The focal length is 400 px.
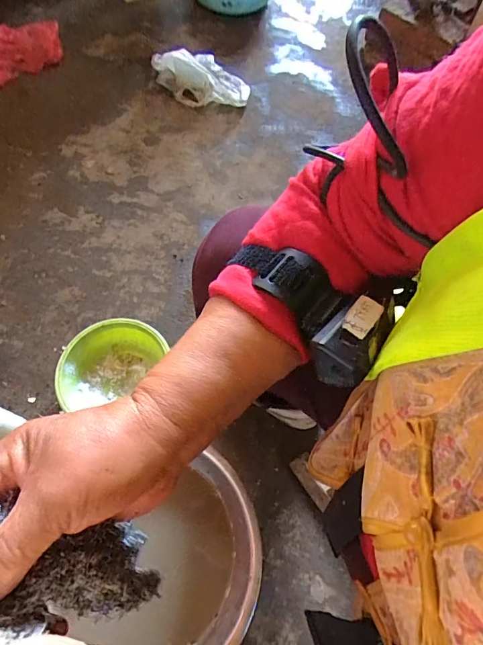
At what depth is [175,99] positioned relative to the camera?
3.592ft

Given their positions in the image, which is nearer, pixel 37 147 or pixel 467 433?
pixel 467 433

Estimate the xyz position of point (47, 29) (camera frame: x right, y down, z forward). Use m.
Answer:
(-0.583, -0.882, 1.194)

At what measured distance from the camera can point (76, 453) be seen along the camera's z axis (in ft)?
0.632

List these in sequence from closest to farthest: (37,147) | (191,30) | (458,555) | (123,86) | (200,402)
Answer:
(458,555) < (200,402) < (37,147) < (123,86) < (191,30)

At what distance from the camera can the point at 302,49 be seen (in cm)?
120.7

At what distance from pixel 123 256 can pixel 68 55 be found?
2.302ft

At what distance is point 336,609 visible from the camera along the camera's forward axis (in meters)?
0.599

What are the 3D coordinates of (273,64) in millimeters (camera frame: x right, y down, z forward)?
(94, -755, 1164)

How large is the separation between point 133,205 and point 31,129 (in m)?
0.364

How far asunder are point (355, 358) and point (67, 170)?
96.0 centimetres

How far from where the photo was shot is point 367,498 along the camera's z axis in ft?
0.655

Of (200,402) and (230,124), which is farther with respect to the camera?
(230,124)

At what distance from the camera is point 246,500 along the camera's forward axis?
0.580 m

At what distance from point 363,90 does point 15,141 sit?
3.564 ft

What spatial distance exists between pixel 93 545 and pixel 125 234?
2.517 feet

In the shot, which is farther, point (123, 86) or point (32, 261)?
point (123, 86)

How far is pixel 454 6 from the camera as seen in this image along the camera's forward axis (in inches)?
43.32

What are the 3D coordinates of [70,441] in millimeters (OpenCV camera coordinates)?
(-85, 59, 198)

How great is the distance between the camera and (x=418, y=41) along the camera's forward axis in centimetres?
116.9

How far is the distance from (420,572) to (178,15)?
1529 millimetres

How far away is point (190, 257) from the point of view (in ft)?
2.825

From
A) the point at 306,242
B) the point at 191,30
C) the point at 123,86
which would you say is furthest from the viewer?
the point at 191,30
